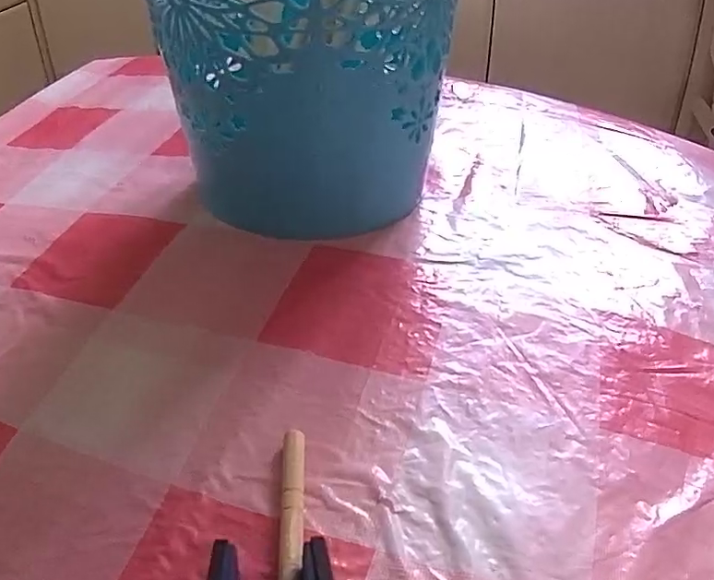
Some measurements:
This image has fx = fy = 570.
[INFO] the spot at pixel x=322, y=347 camera depth: 7.0 in
[INFO] the spot at pixel x=665, y=472 camera depth: 5.7 in
[INFO] the spot at pixel x=690, y=344 camera depth: 7.4 in
[INFO] the spot at pixel x=631, y=271 camera depth: 8.6 in
[INFO] the spot at pixel x=414, y=232 camera depth: 9.0 in
[INFO] the spot at pixel x=131, y=475 camera depth: 5.4 in
[INFO] range the spot at pixel x=690, y=344 to the spot at pixel x=414, y=232: 4.6 in
[INFO] the spot at pixel x=314, y=345 depth (from camera): 7.0 in
